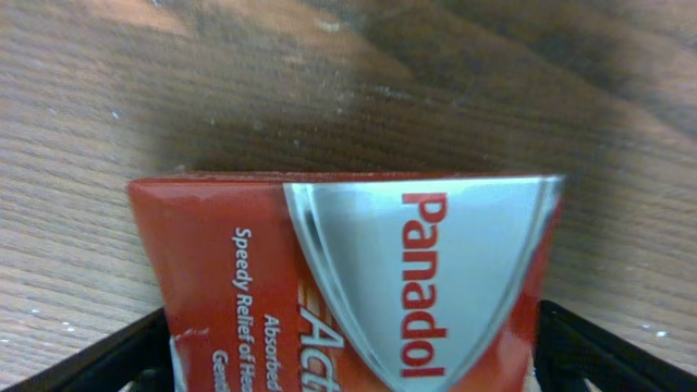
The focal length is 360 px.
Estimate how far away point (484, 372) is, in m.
0.071
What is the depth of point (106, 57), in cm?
9.6
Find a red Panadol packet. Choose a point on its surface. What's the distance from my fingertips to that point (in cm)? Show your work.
Where the fingertips would meet: pixel (348, 321), depth ~ 9.5 cm
Red Panadol packet: pixel (350, 281), depth ~ 6.5 cm
Ahead = object depth - fingertip depth = 6.5 - 9.5 = -3.0 cm
Right of the fingertips ~ 0.1 cm
Down from the fingertips ~ -1.8 cm
Distance = sqrt(ahead**2 + right**2 + down**2) = sqrt((-3.0)**2 + 0.1**2 + (-1.8)**2) = 3.5 cm
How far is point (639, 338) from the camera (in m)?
0.105
